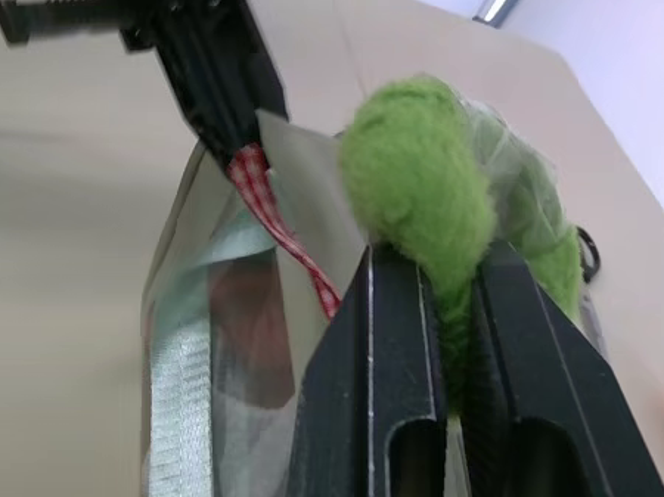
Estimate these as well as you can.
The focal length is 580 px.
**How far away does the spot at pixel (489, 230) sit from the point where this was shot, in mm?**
78 millimetres

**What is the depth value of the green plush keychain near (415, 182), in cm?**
7.5 centimetres

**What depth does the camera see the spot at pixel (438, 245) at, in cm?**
7.4 centimetres

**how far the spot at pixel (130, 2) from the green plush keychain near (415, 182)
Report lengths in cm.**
15.7 centimetres

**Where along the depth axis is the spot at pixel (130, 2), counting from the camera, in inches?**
7.5 inches

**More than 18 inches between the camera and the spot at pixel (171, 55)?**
nope

